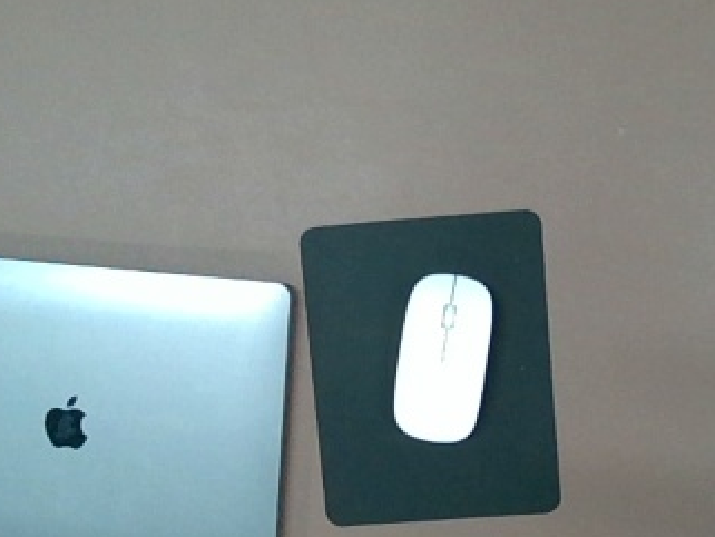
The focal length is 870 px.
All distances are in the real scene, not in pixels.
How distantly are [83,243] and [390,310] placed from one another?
21.6 cm

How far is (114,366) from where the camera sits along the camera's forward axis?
60.9 cm

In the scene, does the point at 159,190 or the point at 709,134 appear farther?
the point at 159,190

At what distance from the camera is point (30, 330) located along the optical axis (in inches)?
24.35

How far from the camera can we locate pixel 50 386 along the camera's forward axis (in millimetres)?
616

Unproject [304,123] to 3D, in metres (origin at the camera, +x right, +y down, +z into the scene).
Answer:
(-0.034, -0.096, 0.599)

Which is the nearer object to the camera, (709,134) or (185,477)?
(709,134)

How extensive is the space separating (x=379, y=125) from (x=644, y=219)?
0.618 feet

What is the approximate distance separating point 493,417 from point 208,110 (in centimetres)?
28.3

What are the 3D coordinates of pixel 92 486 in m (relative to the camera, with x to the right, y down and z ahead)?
(-0.181, 0.152, 0.614)

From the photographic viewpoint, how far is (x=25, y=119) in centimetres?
62.9

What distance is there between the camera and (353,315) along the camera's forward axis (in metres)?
0.60

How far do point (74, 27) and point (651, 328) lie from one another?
0.44 m

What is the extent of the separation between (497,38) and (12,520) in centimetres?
47.0

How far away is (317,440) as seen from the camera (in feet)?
1.97

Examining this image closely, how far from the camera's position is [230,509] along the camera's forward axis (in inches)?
23.67

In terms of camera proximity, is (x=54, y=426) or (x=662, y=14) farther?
(x=54, y=426)

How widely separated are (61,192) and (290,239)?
160 mm

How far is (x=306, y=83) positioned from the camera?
1.965ft

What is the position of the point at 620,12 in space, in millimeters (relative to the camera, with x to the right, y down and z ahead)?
(174, -169, 567)

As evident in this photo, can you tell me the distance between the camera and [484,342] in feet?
1.87
